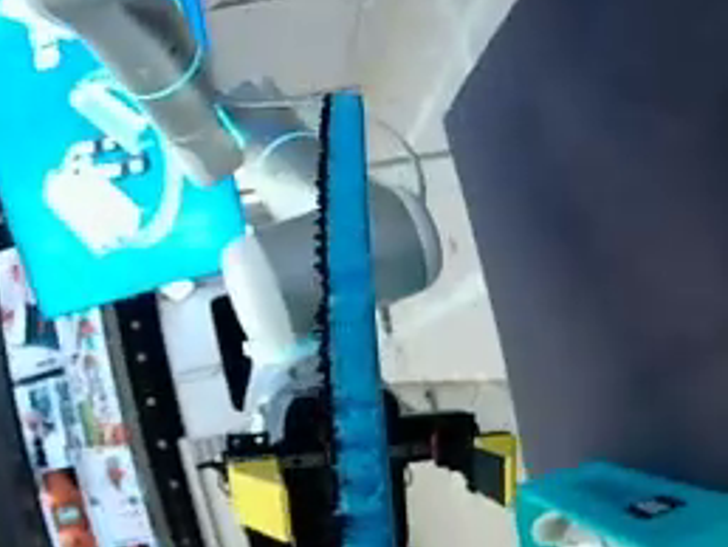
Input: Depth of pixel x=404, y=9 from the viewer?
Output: 12.3 ft.
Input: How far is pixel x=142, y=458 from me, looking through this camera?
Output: 21.7 ft.
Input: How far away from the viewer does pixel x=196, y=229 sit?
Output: 5.2 ft.
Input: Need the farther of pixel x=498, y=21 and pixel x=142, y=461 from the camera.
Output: Pixel x=142, y=461.
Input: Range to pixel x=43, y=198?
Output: 4.7 ft.
